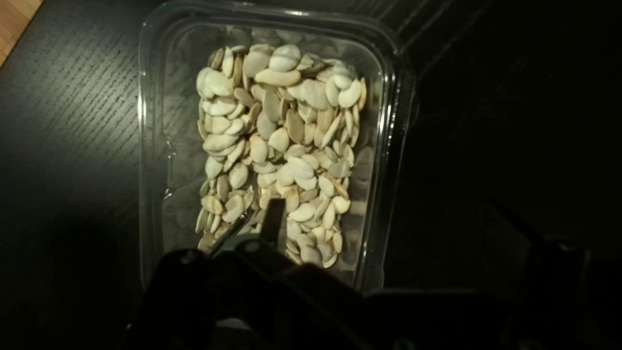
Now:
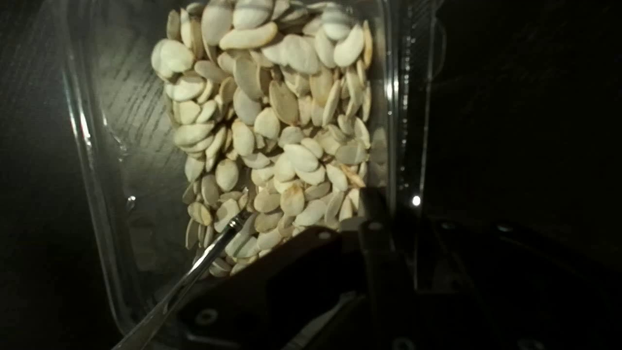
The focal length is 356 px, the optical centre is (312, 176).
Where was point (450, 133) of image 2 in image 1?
[436, 154]
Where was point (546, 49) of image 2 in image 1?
[509, 100]
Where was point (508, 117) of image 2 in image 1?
[479, 146]
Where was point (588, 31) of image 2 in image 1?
[537, 91]
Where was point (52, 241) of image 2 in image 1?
[79, 219]
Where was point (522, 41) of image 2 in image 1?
[493, 92]
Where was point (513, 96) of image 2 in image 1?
[484, 131]
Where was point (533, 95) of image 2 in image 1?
[497, 131]
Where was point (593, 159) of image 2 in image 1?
[534, 181]
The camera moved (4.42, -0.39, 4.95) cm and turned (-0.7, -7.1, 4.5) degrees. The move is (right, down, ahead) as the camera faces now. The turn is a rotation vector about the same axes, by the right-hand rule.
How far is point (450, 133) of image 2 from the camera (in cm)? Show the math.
In image 1: (436, 154)
Lens distortion: small
Without the rotation = (436, 154) rotated by (0.7, 7.1, -4.5) degrees = (486, 136)
Disparity in x = 486 - 450 = 36 px
Pixels from centre = 486 - 312 = 174 px
Depth = (focal length * move right - pixels from centre * move ahead) / disparity = (356 * 4.42 - 174 * 4.95) / 36 = (1573.52 - 861.3) / 36 = 712.22 / 36 = 19.8 cm
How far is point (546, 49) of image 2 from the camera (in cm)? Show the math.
In image 1: (509, 100)
Lens distortion: small
Without the rotation = (509, 100) rotated by (0.7, 7.1, -4.5) degrees = (564, 71)
Disparity in y = 71 - 49 = 22 px
Pixels from centre = 71 - 176 = -105 px
Depth = (focal length * move down - pixels from centre * move ahead) / disparity = (356 * (-0.39) - (-105) * 4.95) / 22 = (-138.84 - (-519.75)) / 22 = 380.91 / 22 = 17.3 cm
